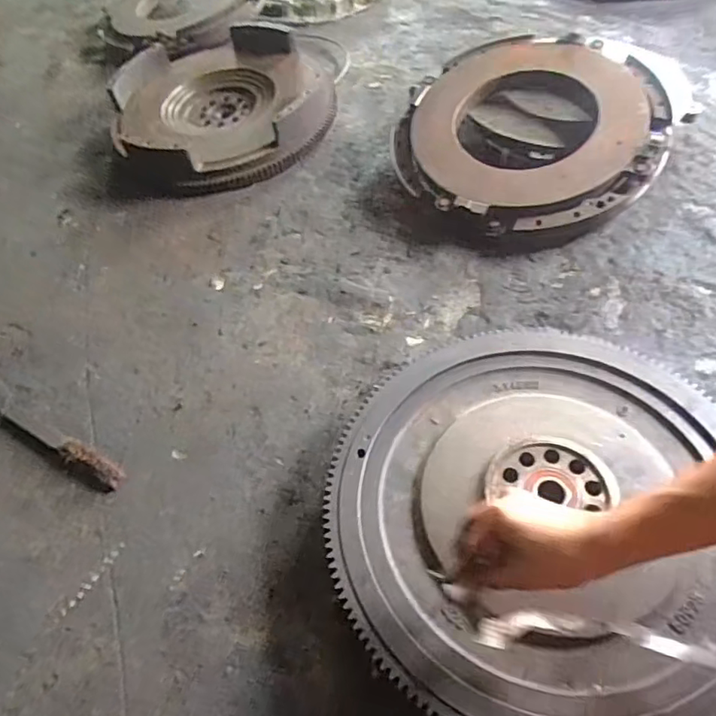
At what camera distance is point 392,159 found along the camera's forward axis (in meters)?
1.081

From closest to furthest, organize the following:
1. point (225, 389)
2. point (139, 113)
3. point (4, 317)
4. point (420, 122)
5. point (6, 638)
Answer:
point (6, 638) < point (225, 389) < point (4, 317) < point (420, 122) < point (139, 113)

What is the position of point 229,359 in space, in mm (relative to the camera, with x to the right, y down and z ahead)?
(-192, 3, 870)

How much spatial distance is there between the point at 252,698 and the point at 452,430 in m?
0.349

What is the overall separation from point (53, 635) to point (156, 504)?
0.172m

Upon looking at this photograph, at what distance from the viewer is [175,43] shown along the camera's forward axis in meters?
1.344

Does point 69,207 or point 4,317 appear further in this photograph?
point 69,207

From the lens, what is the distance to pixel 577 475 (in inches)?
24.65

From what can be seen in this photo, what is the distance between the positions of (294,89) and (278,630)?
1.048 meters

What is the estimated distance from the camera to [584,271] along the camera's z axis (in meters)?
0.909

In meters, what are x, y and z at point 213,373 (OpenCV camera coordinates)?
(-0.212, 0.023, 0.854)

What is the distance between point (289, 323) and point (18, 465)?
0.418 meters

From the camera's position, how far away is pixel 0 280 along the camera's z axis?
1014 millimetres

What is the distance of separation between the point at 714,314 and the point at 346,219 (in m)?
0.597

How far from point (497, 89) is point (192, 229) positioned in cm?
62.4

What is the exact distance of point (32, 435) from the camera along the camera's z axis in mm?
803

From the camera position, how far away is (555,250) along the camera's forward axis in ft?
3.082

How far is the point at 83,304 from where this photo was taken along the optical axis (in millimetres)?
961

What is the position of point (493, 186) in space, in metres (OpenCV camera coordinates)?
(0.226, -0.286, 0.971)

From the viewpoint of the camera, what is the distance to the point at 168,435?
790 mm

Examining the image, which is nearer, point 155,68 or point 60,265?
point 60,265

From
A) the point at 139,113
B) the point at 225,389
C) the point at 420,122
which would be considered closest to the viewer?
the point at 225,389
